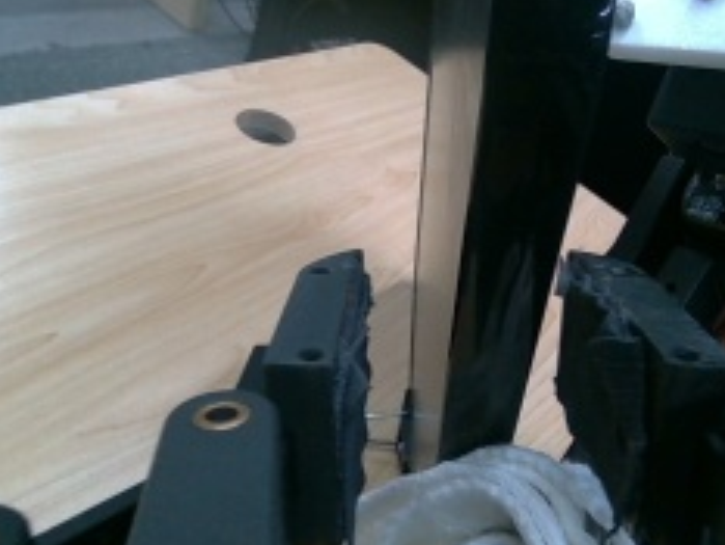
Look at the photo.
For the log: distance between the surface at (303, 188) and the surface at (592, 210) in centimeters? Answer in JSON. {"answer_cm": 29.0}
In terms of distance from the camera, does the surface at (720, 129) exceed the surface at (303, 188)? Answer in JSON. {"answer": false}
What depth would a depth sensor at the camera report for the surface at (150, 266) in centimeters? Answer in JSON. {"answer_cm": 40.5}
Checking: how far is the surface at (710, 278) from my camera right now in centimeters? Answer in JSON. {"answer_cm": 14.3}
